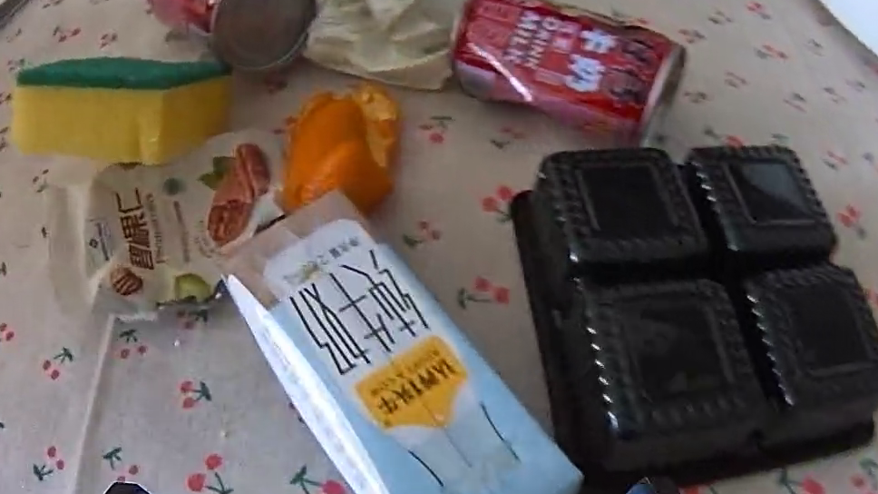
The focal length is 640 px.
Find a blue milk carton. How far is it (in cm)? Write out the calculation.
Location: (403, 403)
Endpoints: (318, 436), (461, 334)
Apparent size = sqrt((461 - 318)**2 + (436 - 334)**2) = 176 px
Physical size ~ 4.7 cm
Depth = focal length * physical size / apparent size = 640 * 4.7 / 176 = 17.1 cm
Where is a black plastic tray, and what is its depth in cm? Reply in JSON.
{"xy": [702, 312], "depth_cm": 16.7}
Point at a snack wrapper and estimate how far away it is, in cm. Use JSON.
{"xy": [158, 240], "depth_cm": 22.1}
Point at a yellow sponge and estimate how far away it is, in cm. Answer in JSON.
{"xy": [121, 108], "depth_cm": 20.2}
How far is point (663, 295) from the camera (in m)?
0.171
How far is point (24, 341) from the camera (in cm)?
23.1
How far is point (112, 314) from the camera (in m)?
0.226
